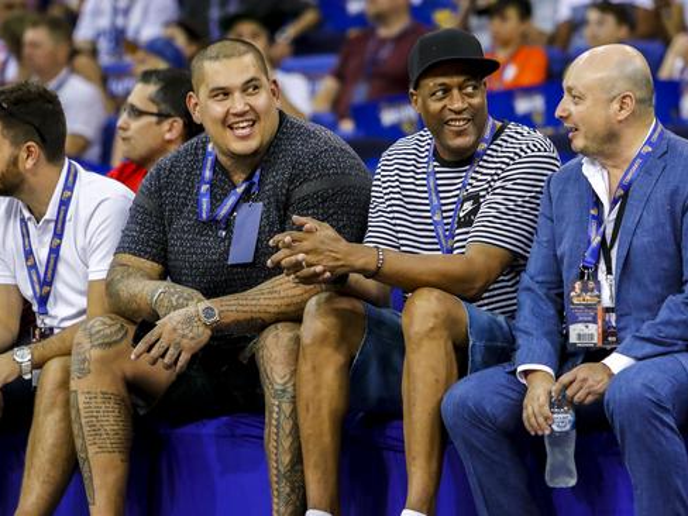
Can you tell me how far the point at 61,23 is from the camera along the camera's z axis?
2049cm

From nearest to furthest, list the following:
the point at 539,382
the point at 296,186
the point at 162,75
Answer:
the point at 539,382
the point at 296,186
the point at 162,75

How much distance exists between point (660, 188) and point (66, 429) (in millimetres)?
2392

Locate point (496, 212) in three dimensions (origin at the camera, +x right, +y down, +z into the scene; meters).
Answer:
(0.46, -0.14, 9.28)

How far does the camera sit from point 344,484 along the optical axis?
9.64 meters

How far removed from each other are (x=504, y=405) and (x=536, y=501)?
332 mm

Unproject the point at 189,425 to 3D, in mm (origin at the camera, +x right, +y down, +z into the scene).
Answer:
(-512, 554, 10241)

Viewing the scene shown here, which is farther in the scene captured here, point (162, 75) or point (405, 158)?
point (162, 75)

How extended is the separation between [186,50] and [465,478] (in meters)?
12.1

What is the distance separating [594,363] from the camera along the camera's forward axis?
27.8 feet

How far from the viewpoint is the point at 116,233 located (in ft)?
35.2

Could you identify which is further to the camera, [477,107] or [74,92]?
[74,92]

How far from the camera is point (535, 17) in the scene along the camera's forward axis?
21.3m

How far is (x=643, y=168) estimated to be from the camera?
860cm

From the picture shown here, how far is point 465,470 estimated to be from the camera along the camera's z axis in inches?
346

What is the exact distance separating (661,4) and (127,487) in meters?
9.81

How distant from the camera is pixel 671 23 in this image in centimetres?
1921

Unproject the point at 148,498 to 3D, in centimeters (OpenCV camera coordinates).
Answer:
(-66, 82, 1051)

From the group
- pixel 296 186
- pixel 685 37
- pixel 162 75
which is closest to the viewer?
pixel 296 186

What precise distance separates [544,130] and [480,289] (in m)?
5.73

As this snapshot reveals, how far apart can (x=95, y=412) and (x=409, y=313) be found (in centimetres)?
136

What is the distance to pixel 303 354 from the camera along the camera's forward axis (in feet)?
29.5

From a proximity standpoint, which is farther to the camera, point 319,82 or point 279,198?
point 319,82
